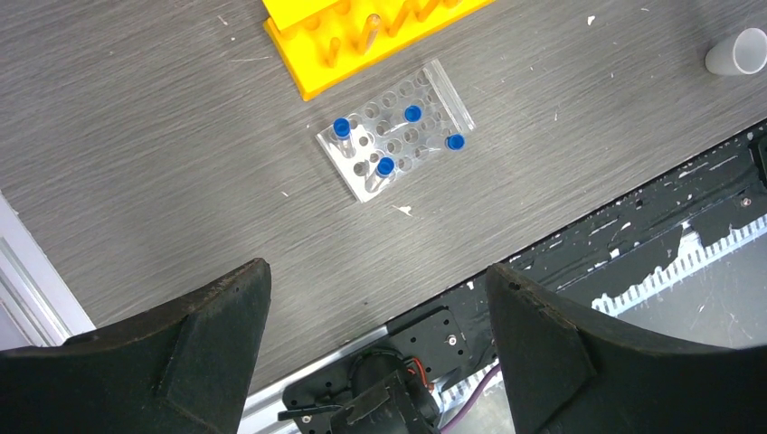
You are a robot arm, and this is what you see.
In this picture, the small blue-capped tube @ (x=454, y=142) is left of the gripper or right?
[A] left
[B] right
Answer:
B
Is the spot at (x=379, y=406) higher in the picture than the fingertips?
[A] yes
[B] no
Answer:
B
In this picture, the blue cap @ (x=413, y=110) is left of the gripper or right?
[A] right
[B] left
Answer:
A
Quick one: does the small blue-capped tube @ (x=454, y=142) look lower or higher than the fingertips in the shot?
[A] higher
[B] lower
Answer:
A
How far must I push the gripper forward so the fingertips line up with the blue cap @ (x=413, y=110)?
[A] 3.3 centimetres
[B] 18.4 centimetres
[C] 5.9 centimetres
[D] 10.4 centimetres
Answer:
B
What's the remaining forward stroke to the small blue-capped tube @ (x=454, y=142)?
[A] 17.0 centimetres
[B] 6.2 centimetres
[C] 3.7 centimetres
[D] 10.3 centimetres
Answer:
A
